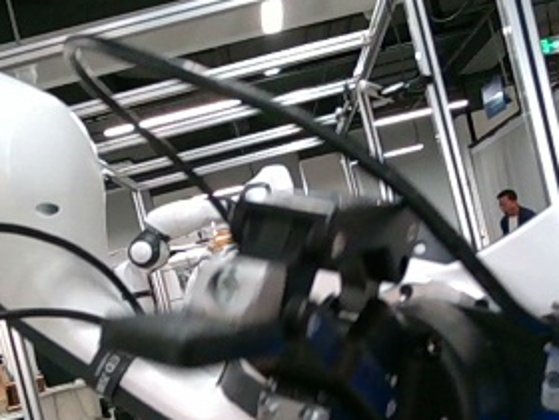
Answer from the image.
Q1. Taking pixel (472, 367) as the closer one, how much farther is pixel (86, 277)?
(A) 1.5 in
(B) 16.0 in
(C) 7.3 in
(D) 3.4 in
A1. C

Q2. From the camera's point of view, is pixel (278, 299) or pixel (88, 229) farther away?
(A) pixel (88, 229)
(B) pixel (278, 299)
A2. A

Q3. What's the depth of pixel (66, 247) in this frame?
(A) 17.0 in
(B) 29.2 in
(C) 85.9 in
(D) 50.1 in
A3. A

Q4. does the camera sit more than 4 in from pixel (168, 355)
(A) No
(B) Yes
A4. B

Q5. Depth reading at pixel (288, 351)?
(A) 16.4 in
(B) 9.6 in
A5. B

